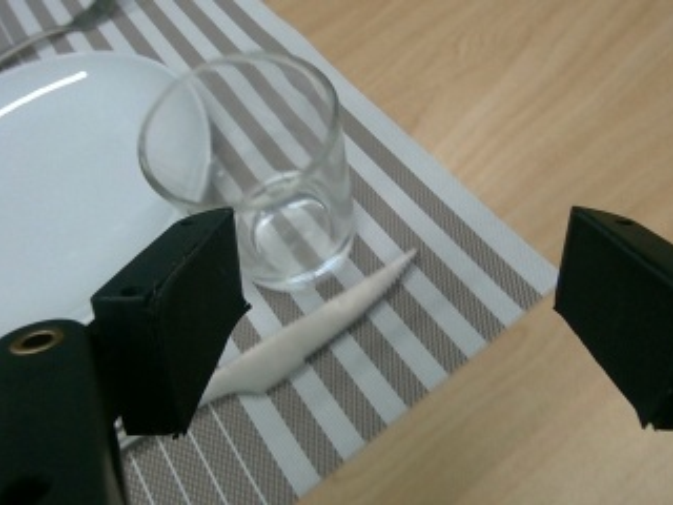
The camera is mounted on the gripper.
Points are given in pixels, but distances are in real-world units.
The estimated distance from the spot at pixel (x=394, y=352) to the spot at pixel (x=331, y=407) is 3.6cm.
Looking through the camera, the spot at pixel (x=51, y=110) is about 31.4cm away.
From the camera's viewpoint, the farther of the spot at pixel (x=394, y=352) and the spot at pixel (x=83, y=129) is the spot at pixel (x=83, y=129).
